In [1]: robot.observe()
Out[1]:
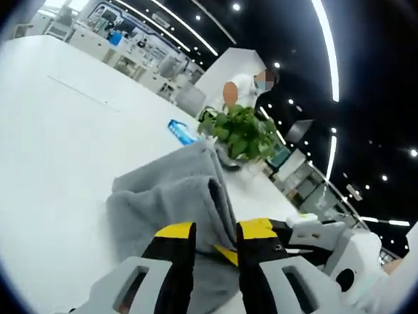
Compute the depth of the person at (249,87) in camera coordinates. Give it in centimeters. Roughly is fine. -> about 156 centimetres
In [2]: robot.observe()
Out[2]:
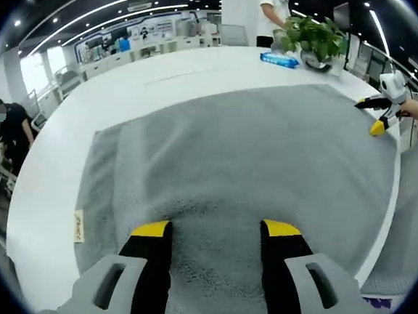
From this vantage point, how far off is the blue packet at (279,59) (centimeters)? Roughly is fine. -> about 51 centimetres
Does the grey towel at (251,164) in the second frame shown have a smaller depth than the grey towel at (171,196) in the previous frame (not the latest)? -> nope
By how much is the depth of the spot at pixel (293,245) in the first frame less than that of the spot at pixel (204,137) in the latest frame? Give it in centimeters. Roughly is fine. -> 9 centimetres
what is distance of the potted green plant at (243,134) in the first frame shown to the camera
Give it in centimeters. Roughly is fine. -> about 62 centimetres
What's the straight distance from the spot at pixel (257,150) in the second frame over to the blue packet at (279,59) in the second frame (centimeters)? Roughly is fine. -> about 57 centimetres
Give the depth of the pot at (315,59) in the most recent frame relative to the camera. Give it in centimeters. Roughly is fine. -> about 45 centimetres
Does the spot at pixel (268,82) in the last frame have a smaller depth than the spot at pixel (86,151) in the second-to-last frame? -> nope
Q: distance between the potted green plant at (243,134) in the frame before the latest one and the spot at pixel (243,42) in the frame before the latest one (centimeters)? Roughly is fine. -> about 411 centimetres
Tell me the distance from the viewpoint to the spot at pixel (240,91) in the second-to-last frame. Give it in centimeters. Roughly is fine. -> about 153 centimetres
